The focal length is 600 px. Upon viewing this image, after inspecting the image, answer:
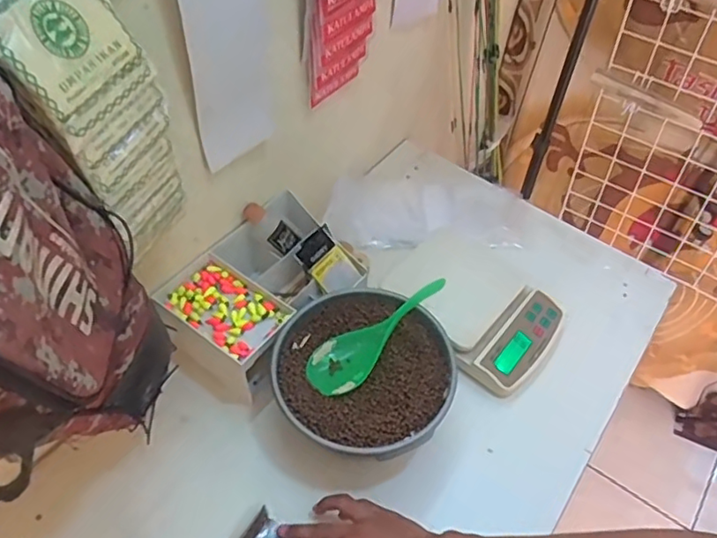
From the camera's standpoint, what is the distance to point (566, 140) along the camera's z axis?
123.2 cm

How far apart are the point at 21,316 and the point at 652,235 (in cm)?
109.5

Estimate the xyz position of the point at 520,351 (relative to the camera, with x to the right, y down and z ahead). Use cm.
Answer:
(20.5, 10.4, 74.4)

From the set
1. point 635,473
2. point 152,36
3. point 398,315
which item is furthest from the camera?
point 635,473

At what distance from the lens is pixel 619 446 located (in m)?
1.395

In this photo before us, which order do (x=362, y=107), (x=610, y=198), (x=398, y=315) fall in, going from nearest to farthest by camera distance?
(x=398, y=315)
(x=362, y=107)
(x=610, y=198)

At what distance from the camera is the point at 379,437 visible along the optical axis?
0.607m

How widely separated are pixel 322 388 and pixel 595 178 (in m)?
0.766

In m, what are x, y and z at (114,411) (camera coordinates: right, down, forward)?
(-0.220, 0.129, 0.563)

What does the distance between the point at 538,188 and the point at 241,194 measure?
0.834m

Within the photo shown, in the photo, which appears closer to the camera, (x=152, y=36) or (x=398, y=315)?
(x=152, y=36)

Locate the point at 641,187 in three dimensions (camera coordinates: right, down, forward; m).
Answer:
(0.529, -0.153, 1.084)

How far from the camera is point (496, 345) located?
74.1 centimetres

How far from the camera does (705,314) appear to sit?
4.048ft

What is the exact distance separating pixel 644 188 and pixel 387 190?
50.1cm

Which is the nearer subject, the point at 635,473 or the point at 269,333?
the point at 269,333

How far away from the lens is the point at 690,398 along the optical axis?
1.375m

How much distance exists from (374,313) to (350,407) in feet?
0.398

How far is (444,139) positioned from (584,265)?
31.3 cm

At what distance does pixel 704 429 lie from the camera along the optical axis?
1.398 metres

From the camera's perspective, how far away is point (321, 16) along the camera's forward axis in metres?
0.651

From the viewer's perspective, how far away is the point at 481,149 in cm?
101.6

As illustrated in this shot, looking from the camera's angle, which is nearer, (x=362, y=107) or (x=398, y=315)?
(x=398, y=315)
